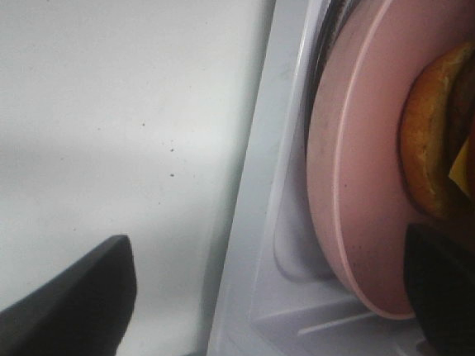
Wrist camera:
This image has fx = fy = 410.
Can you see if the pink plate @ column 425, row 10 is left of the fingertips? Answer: nope
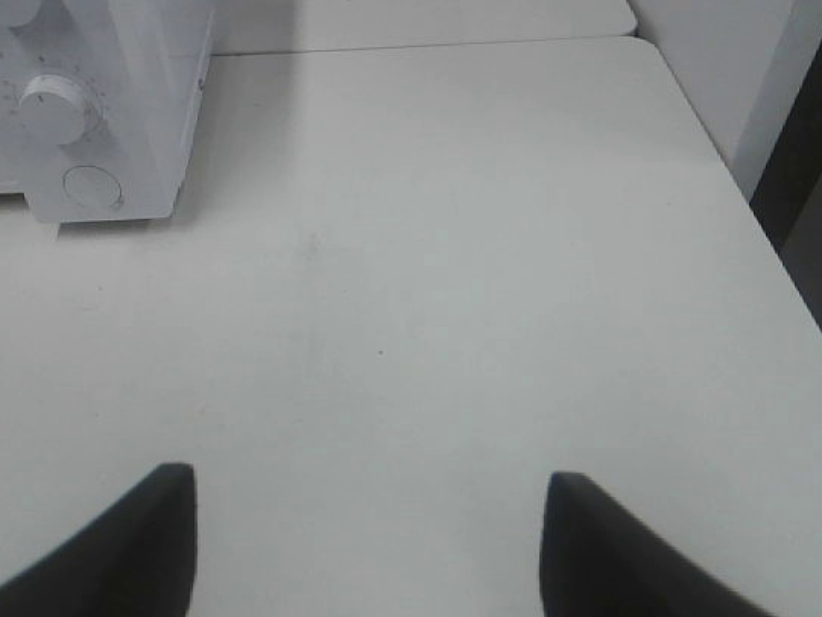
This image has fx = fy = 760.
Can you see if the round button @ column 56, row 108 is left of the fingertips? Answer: yep
